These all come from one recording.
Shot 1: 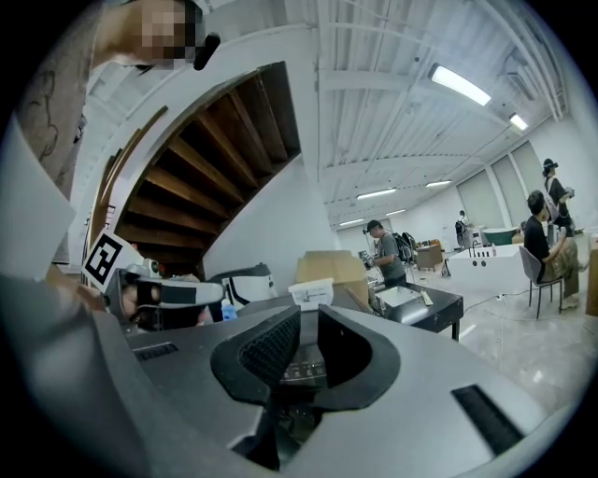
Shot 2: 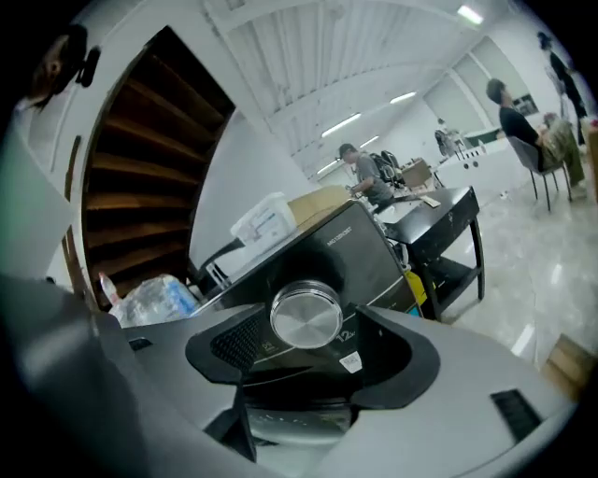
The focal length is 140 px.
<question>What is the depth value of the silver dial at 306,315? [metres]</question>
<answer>about 0.11 meters</answer>
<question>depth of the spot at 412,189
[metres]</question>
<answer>about 3.67 meters</answer>
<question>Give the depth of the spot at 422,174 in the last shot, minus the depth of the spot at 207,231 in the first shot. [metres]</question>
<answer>1.46 meters</answer>
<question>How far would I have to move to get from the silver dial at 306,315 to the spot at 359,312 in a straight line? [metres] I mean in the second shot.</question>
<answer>about 0.05 meters</answer>
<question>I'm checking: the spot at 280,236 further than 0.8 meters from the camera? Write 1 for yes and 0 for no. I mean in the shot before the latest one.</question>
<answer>1</answer>
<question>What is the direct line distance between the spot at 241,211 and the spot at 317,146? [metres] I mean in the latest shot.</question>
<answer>about 3.61 meters</answer>
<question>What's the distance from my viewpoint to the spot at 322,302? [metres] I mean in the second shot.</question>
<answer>about 0.11 meters</answer>
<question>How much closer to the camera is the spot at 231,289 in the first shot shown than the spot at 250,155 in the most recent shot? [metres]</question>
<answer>0.32 meters</answer>
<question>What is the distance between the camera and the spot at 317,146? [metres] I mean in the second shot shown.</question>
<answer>about 3.88 meters</answer>
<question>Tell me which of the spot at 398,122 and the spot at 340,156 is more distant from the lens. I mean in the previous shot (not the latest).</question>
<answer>the spot at 340,156</answer>
